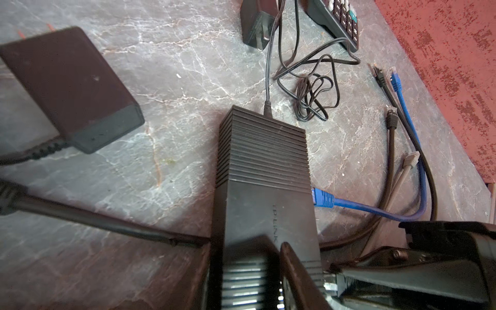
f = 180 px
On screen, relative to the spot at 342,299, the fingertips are higher.
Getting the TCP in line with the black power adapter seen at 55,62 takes 0.089 m left and 0.087 m up.
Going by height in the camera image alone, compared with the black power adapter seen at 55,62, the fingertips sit lower.
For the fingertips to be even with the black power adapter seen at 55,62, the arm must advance 0.032 m.
